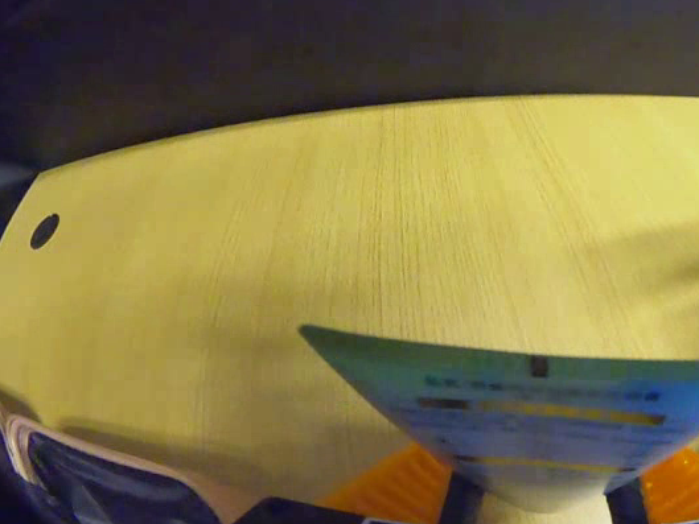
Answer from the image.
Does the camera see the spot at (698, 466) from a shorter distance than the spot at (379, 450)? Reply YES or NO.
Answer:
YES.
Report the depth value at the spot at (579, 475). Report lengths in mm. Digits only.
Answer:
74
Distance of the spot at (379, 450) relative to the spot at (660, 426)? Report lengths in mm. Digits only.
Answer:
187
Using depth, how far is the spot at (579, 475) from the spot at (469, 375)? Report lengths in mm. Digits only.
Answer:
51
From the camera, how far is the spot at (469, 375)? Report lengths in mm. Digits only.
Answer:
55
